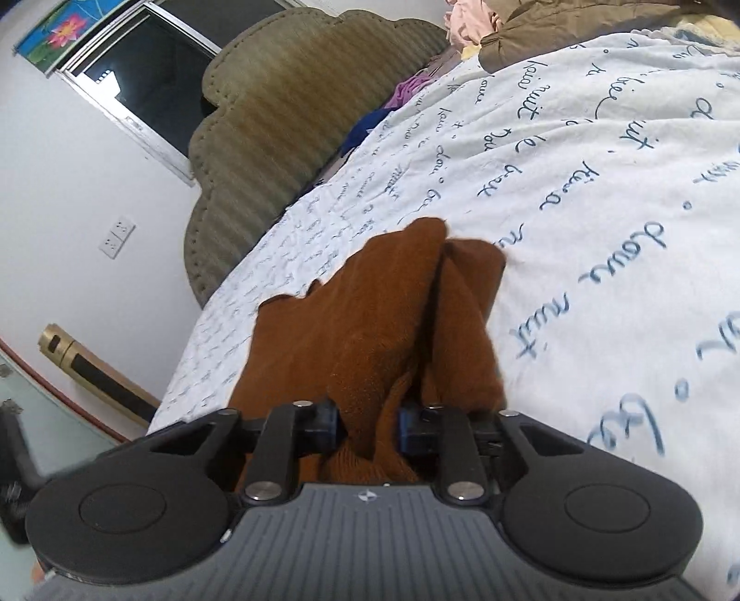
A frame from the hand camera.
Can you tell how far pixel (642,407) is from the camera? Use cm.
8.2

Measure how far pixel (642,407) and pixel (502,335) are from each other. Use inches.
3.1

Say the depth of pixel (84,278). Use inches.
43.0

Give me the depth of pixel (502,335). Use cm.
15.3

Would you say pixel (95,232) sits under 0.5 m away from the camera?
no

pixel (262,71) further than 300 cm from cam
no

